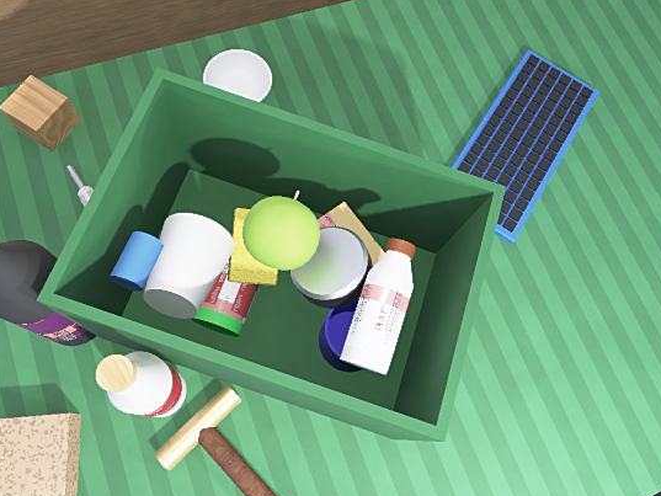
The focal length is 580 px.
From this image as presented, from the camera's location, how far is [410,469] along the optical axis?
2.342 feet

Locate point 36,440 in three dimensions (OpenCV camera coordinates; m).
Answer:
(-0.321, 0.209, 0.640)

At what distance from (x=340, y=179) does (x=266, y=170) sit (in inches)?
4.03

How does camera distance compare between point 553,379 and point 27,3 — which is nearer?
point 553,379

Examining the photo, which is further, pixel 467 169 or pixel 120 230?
pixel 467 169

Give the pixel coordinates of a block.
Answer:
[41, 112]

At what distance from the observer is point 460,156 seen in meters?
0.836

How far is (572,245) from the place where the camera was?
2.715ft

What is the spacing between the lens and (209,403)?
0.692 metres

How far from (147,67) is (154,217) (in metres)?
0.261

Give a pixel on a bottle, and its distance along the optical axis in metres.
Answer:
(142,384), 0.534 metres

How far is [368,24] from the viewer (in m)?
0.907

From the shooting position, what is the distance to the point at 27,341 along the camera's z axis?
2.337ft

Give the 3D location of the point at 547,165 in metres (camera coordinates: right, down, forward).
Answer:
(0.315, -0.120, 0.843)

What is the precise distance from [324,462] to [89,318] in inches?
13.49

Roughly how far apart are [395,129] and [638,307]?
42.1 cm

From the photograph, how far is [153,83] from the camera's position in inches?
23.24

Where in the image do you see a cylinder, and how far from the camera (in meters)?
[137,261], 0.580 meters

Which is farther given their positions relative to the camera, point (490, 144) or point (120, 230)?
point (490, 144)

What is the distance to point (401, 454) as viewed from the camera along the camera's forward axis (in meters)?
0.718

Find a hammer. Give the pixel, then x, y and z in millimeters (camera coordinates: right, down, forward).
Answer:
(225, 458), at (-120, 241, 672)
